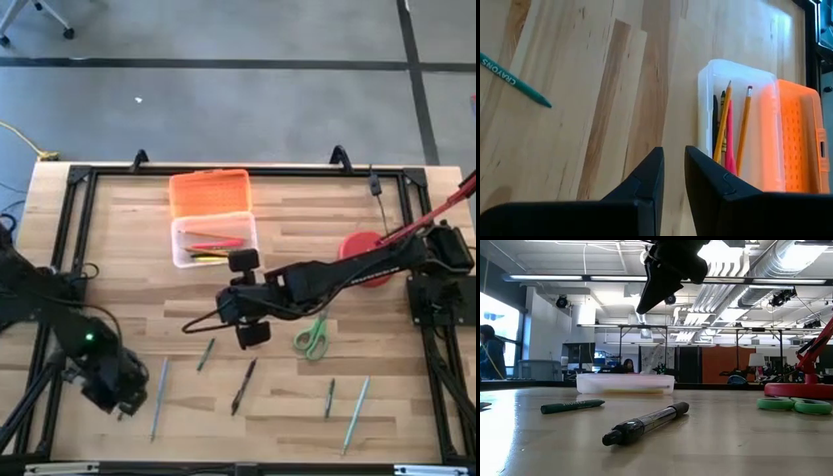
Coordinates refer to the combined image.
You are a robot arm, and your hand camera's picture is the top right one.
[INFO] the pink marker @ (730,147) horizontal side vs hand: right
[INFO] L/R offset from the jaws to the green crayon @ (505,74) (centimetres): left 15
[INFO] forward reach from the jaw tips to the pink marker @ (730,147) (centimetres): 16
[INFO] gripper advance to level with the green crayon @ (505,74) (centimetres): 10
